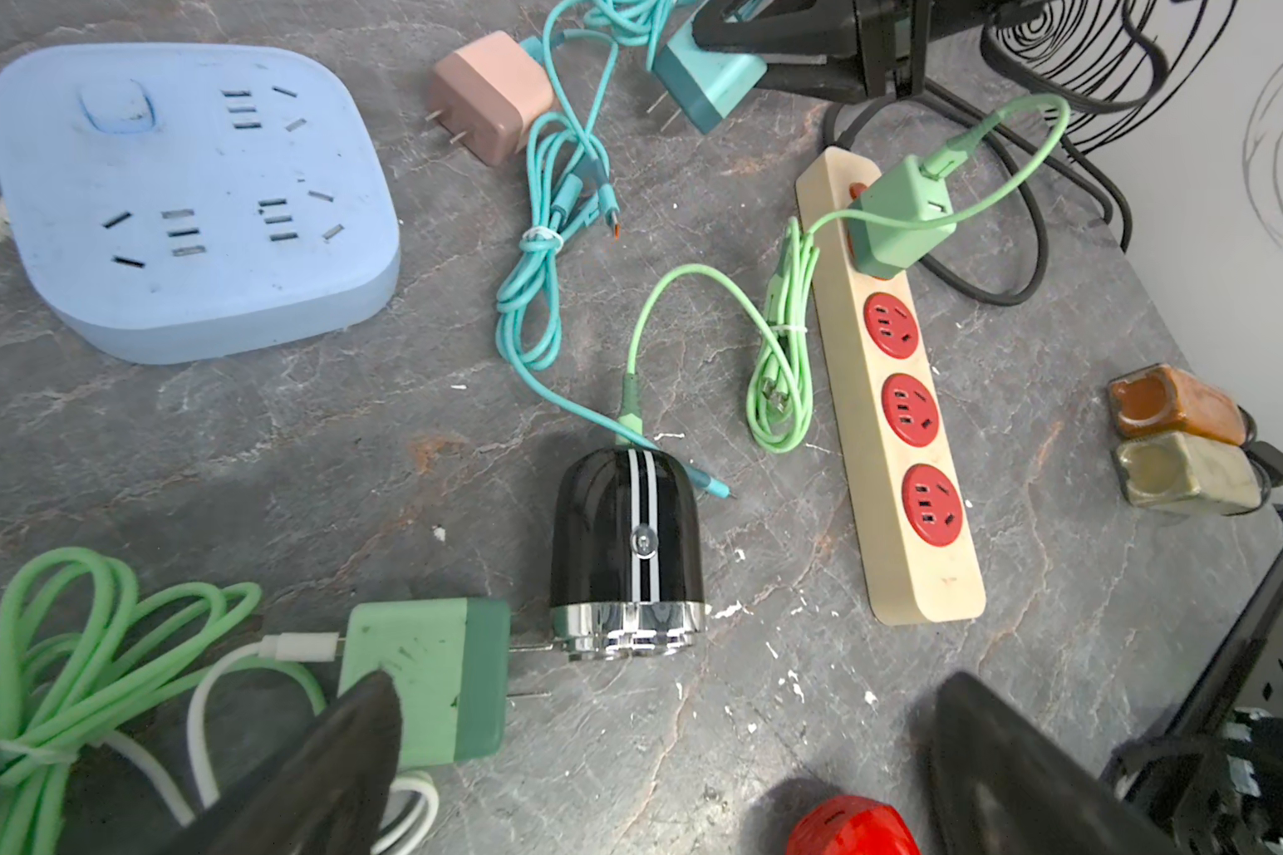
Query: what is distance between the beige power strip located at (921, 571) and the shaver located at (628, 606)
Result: roughly 14.5 cm
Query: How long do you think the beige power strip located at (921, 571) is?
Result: I make the beige power strip located at (921, 571) about 19.6 cm.
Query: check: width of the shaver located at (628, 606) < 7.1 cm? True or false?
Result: true
